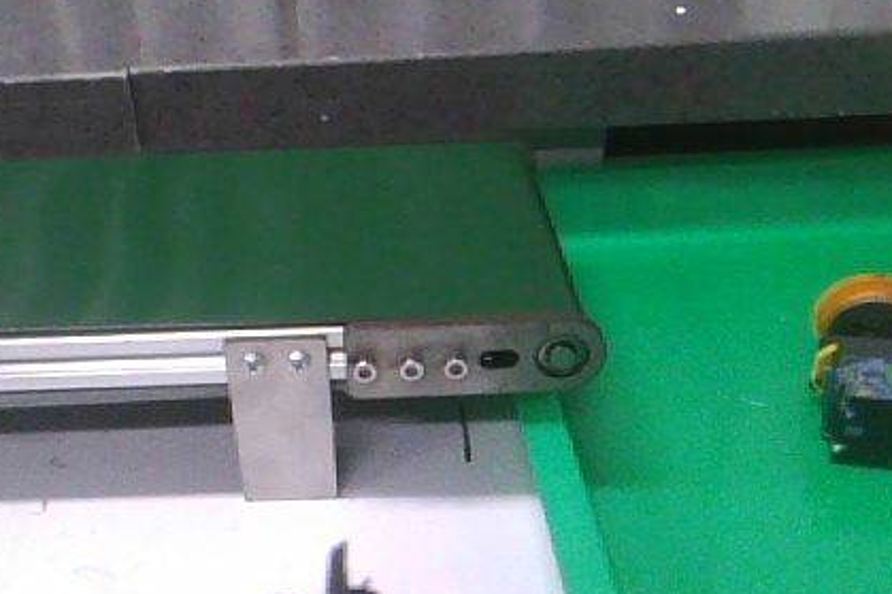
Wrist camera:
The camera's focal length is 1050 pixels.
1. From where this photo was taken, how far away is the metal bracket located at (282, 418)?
35.1 centimeters
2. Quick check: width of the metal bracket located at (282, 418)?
3.4 centimeters
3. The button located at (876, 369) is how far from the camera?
36.3 centimeters
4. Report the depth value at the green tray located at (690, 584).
32.5 centimeters
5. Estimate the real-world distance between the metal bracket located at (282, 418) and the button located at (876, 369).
20.5 centimeters
